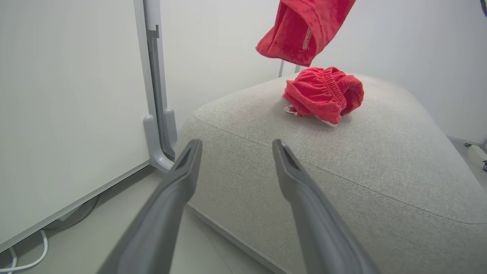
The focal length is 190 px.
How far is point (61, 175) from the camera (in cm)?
43.4
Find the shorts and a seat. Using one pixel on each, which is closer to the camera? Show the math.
Shorts: pixel (323, 93), depth ~ 31.9 cm
Seat: pixel (342, 163), depth ~ 26.8 cm
Comparison: 26.8 < 31.9
Answer: seat
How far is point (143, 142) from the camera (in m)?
0.619
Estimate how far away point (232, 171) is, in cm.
33.6
